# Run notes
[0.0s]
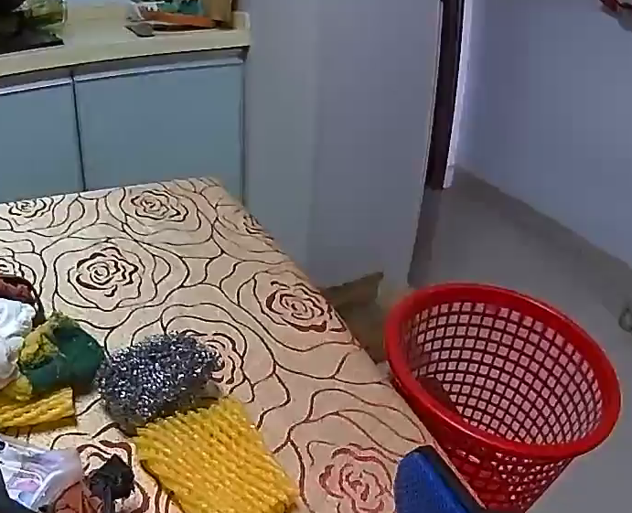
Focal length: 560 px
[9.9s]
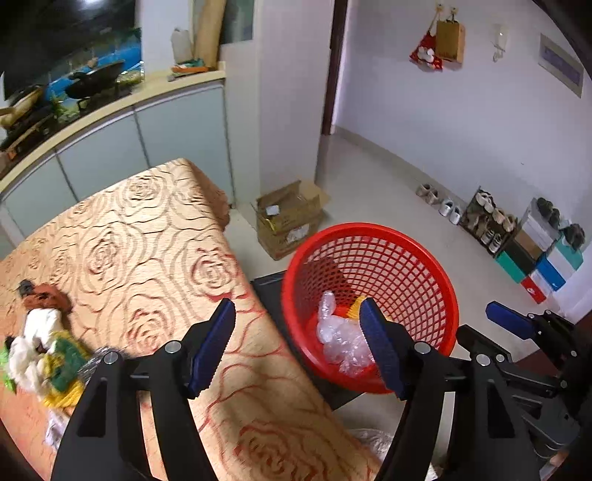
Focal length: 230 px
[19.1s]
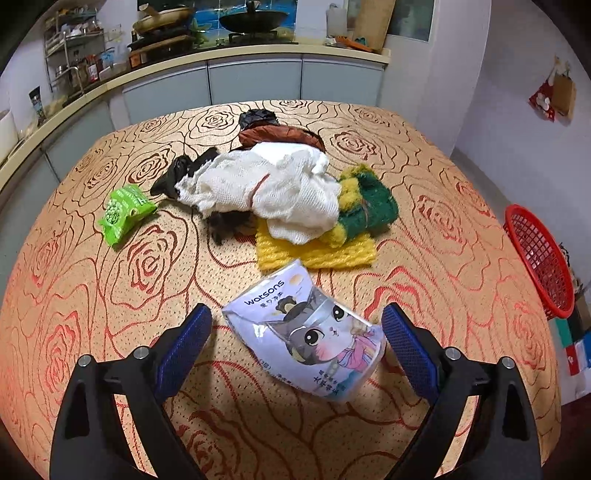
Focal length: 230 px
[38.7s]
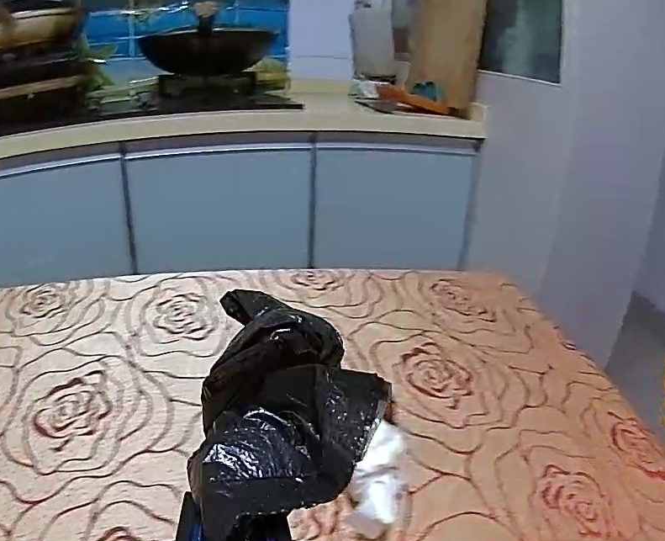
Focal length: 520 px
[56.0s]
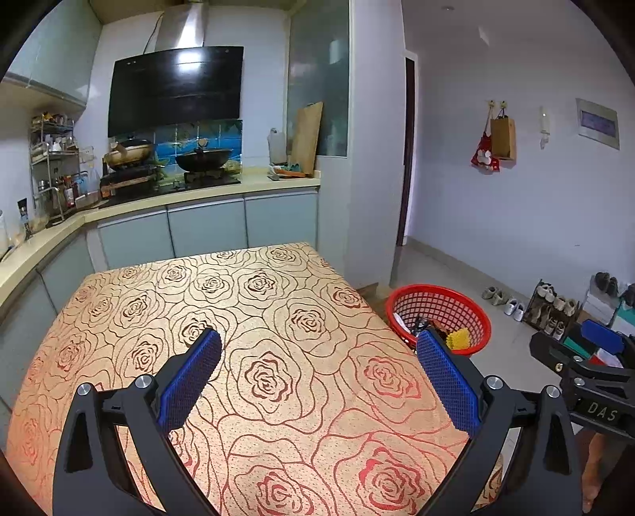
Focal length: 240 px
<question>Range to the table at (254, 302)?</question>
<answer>41 centimeters</answer>
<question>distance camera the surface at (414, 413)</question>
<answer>22 centimeters</answer>
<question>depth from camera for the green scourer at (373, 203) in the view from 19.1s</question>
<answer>15 centimeters</answer>
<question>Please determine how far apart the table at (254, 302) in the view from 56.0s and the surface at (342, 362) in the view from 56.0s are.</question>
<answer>19 centimeters</answer>
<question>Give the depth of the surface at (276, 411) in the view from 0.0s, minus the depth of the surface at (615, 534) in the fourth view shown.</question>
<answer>10 centimeters</answer>
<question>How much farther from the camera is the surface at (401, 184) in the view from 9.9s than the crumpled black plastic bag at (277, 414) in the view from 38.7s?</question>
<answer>151 centimeters</answer>
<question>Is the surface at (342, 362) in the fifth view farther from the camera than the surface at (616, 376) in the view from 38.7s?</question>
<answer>no</answer>
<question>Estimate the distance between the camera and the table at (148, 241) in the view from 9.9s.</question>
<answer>24 centimeters</answer>
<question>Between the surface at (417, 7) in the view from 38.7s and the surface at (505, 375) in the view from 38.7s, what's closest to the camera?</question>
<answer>the surface at (505, 375) in the view from 38.7s</answer>
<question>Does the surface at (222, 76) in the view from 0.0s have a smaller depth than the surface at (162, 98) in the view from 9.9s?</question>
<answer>no</answer>
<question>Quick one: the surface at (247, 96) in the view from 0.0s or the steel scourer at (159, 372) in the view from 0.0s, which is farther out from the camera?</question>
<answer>the surface at (247, 96) in the view from 0.0s</answer>
